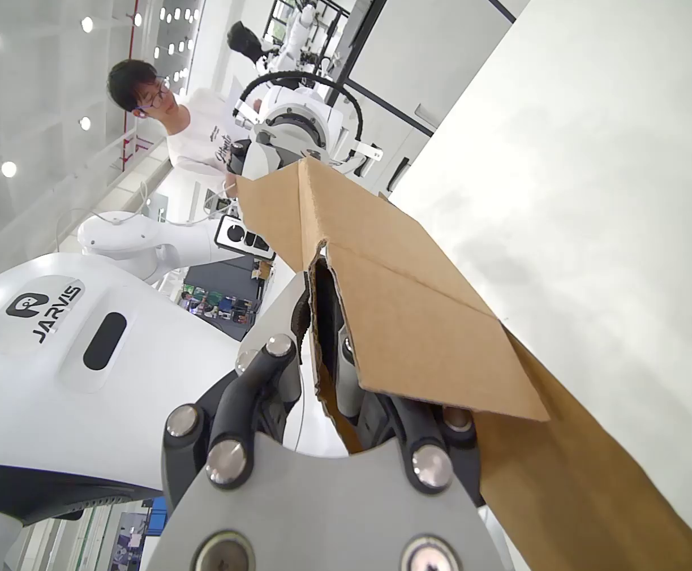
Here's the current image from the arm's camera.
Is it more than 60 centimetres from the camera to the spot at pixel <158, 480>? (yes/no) No
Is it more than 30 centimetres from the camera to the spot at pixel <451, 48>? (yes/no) Yes
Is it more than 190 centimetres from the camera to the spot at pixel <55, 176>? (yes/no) Yes
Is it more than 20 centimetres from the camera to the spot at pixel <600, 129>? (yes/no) Yes
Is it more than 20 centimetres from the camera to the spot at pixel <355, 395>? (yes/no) No
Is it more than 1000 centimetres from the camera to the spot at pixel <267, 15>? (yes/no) No
